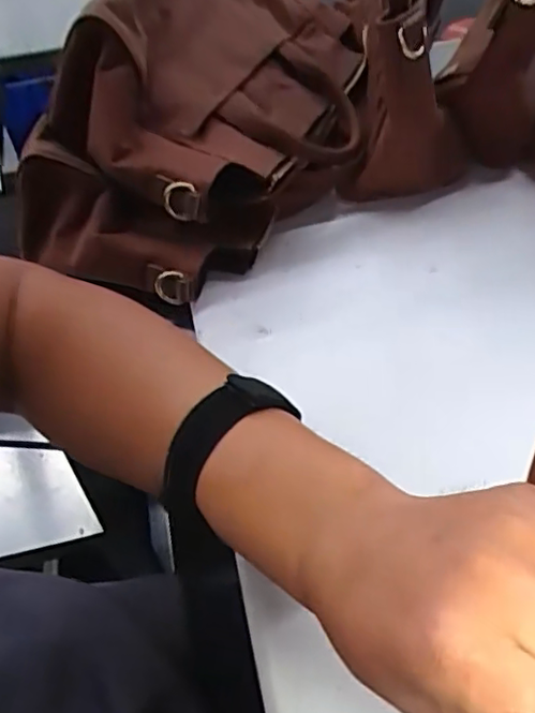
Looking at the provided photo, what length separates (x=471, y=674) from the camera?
0.566ft

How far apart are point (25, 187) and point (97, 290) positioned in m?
0.21

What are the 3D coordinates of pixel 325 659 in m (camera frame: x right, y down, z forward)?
(0.029, 0.149, 0.332)

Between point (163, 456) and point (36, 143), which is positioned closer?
point (163, 456)

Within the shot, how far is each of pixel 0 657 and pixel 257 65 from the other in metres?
0.48

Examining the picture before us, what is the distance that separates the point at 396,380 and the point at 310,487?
0.27 metres

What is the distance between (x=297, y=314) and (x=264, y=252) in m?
0.07

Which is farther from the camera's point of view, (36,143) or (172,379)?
(36,143)

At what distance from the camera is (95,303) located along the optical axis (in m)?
0.35

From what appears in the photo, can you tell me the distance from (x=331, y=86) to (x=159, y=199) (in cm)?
21.3

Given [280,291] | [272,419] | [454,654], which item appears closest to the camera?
[454,654]

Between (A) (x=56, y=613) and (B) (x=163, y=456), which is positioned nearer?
(B) (x=163, y=456)

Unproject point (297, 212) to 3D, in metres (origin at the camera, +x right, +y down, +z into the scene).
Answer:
(0.026, -0.124, 0.570)

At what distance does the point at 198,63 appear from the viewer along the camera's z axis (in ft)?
1.75

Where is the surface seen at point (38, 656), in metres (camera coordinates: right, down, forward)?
(-0.152, 0.199, 0.459)

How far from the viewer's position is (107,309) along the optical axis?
1.150 feet

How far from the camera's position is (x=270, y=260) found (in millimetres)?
548

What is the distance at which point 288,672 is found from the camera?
1.095 ft

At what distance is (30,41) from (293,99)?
0.58m

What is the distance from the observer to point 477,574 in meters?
0.18

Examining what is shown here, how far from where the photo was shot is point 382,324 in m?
0.52

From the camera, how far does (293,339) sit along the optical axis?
1.709 ft

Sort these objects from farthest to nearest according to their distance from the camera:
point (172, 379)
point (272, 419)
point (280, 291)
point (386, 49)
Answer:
point (280, 291) → point (386, 49) → point (172, 379) → point (272, 419)
